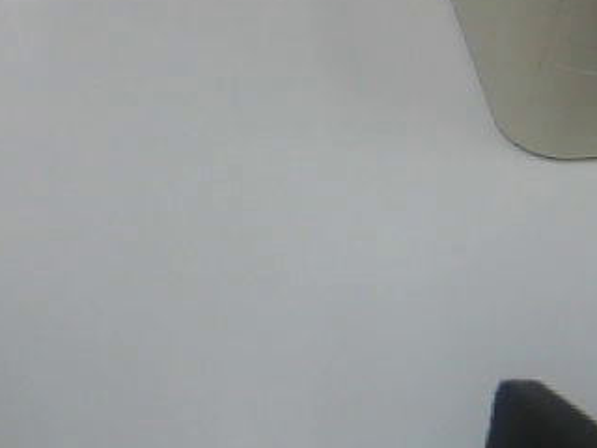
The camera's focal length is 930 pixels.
pixel (138, 180) camera depth: 44.7 cm
pixel (525, 351) camera range: 39.9 cm
viewer distance to pixel (124, 402): 36.8 cm
pixel (239, 152) camera depth: 46.3 cm
